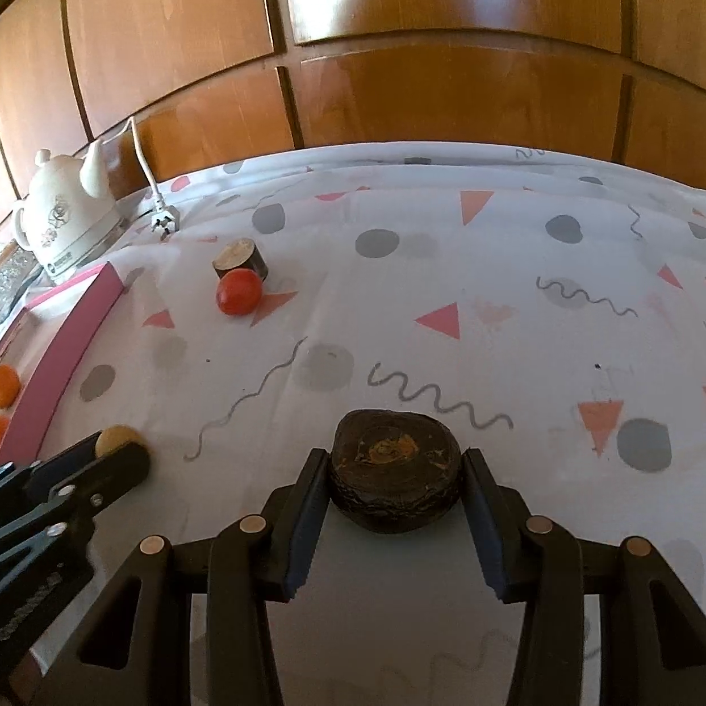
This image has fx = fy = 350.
Which is narrower when measured in real life, the dark brown round fruit near x=394, y=466 or the red tomato near x=239, y=292? Answer: red tomato
How does the red tomato near x=239, y=292 compare with the dark brown round fruit near x=394, y=466 in distance from the camera? Answer farther or closer. Answer: farther
Which horizontal direction does the red tomato near x=239, y=292 take toward the dark brown round fruit near x=394, y=466 in this image, right or left? Answer: right
For moving the red tomato near x=239, y=292 to the dark brown round fruit near x=394, y=466, state the direction in the image: up or down. Answer: down
